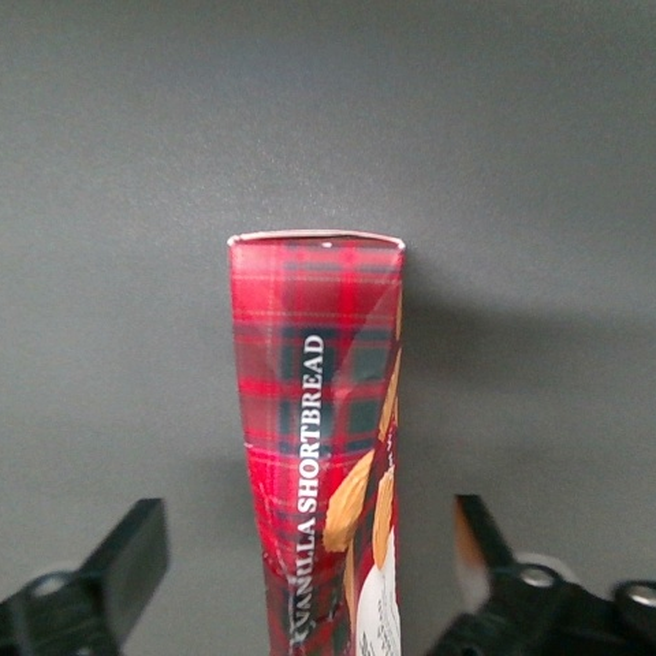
What's the distance between the gripper's fingertips and the box at [315, 397]?

62 mm

